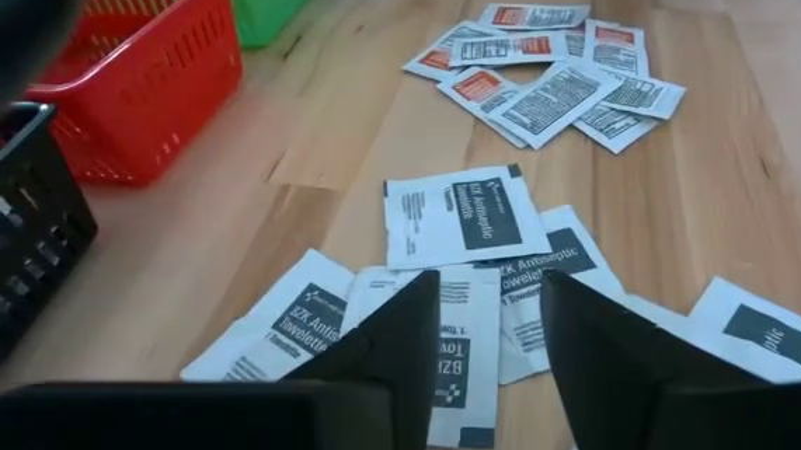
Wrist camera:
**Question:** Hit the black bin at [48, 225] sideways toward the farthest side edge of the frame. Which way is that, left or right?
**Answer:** right

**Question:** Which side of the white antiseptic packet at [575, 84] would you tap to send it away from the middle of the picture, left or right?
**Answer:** left

